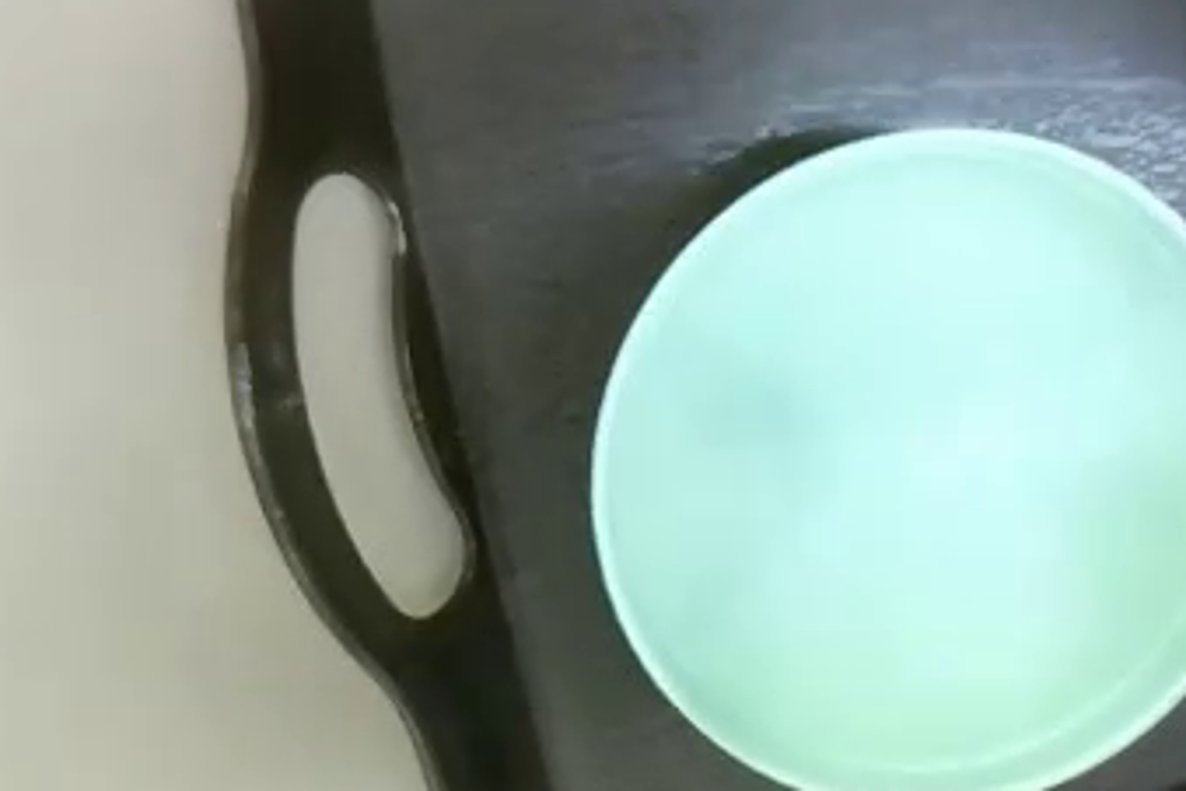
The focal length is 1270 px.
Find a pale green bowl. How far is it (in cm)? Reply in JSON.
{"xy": [935, 498], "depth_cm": 25.2}
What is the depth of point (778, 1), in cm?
23.0
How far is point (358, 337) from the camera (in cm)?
23.6
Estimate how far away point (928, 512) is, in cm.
25.3
